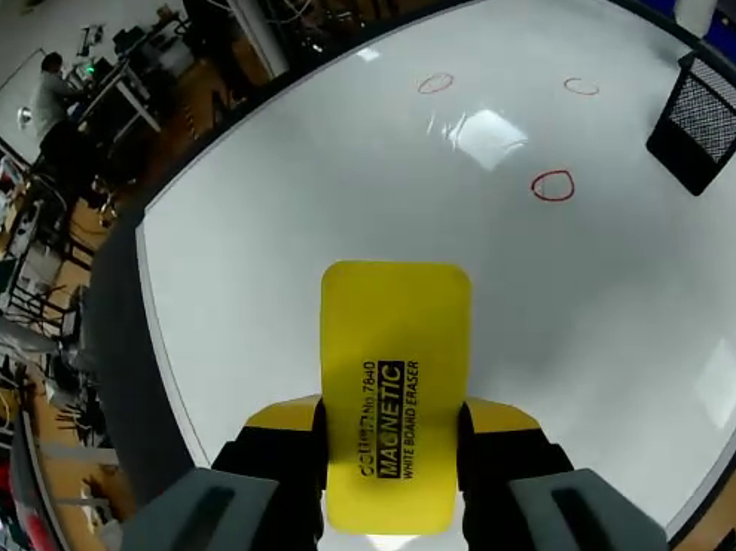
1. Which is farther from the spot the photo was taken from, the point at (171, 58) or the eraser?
point at (171, 58)
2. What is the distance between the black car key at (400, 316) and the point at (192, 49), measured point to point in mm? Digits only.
Not in this picture
